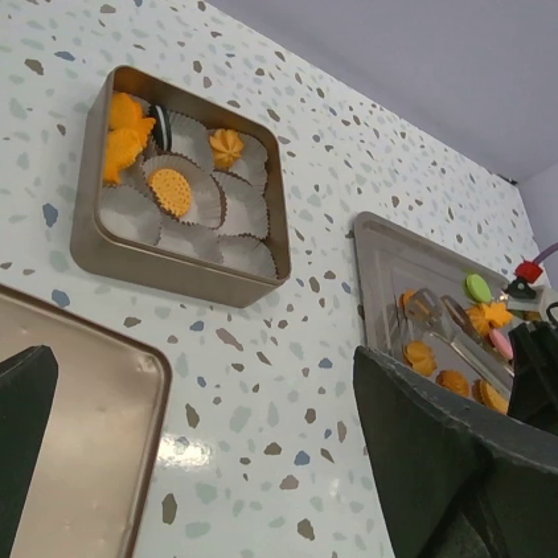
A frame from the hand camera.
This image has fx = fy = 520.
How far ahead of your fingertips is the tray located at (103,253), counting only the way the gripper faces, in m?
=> The tray located at (103,253): 0.188 m.
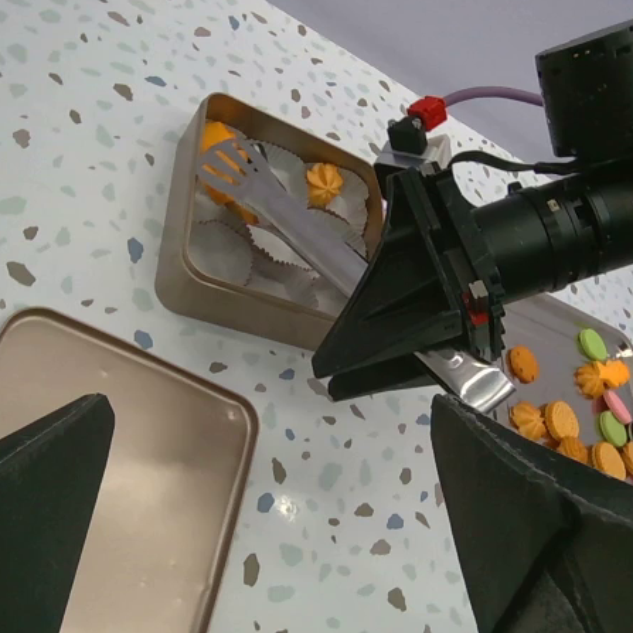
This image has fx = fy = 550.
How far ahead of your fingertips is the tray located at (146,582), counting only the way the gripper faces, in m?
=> The tray located at (146,582): 0.020 m.
